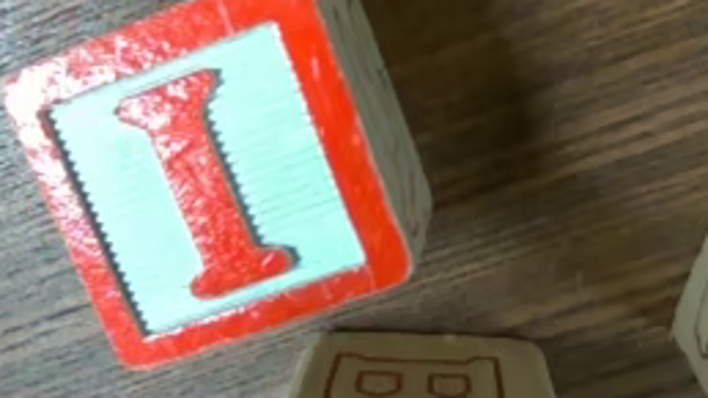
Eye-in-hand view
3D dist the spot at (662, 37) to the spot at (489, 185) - 2.6 cm.
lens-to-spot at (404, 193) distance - 8.8 cm.
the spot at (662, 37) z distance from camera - 10.1 cm.
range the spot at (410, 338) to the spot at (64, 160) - 4.8 cm.
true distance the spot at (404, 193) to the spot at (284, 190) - 1.4 cm.
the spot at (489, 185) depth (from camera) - 10.7 cm.
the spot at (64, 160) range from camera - 8.2 cm.
